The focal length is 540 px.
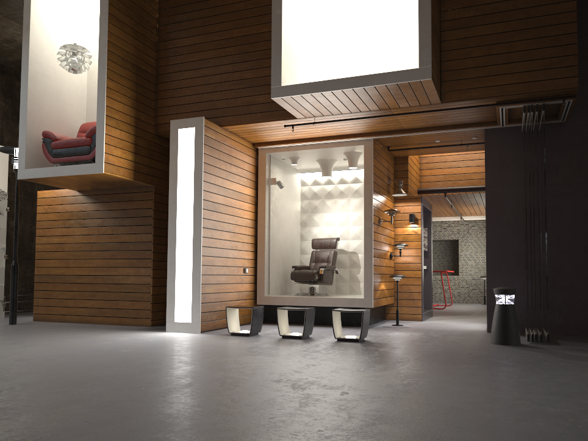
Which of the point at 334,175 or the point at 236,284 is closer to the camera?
the point at 236,284

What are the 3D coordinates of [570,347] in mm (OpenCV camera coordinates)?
(3214, 1480, 6194)

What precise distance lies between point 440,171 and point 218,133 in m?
5.22

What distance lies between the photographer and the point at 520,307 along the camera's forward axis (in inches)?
305

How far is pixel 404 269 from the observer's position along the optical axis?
9991 millimetres

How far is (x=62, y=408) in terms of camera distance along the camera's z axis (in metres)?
3.22

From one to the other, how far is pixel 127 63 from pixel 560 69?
591cm

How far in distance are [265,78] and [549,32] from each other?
381cm

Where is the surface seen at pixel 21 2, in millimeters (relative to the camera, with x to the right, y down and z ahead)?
(-4299, -3442, 8728)

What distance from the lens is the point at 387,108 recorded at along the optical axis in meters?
7.30

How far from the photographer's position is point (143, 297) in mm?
8498

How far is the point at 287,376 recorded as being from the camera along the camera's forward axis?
4307mm

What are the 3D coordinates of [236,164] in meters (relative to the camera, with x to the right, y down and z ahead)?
(-0.92, -0.90, 8.71)

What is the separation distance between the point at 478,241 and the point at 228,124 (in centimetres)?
1129

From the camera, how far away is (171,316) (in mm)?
7705

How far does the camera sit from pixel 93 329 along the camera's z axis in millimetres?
7931

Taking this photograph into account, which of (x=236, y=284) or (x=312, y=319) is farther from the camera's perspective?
(x=236, y=284)

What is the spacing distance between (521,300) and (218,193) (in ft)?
15.5

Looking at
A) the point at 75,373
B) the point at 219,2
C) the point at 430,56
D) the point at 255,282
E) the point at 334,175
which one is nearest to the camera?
the point at 75,373

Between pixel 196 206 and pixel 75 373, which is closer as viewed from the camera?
pixel 75 373

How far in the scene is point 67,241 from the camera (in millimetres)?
9175

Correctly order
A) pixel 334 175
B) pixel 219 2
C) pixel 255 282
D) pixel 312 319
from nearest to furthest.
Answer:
pixel 312 319
pixel 219 2
pixel 255 282
pixel 334 175

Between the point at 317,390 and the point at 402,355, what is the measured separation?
196 cm
